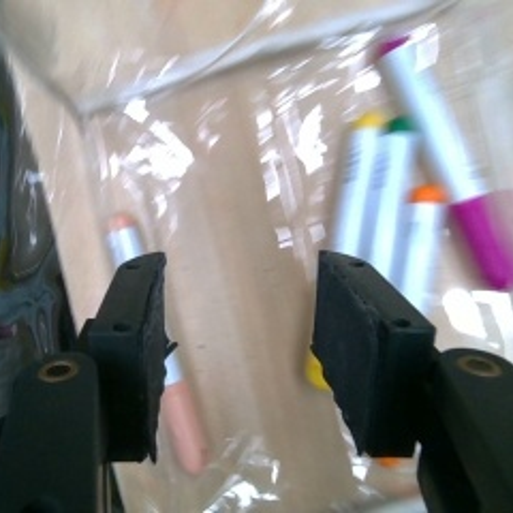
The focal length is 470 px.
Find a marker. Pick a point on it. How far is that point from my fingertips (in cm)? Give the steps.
Where the fingertips would meet: at (239, 283), depth: about 11.2 cm
Marker: at (411, 86), depth: about 22.8 cm
Ahead = object depth - fingertip depth = 22.8 - 11.2 = 11.6 cm
Right of the fingertips: about 9.4 cm
Down from the fingertips: about -9.0 cm
Distance = sqrt(ahead^2 + right^2 + down^2) = sqrt(11.6^2 + 9.4^2 + (-9.0)^2) = 17.4 cm
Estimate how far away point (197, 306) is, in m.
0.242
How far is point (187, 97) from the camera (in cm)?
24.7
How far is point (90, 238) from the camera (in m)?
0.249
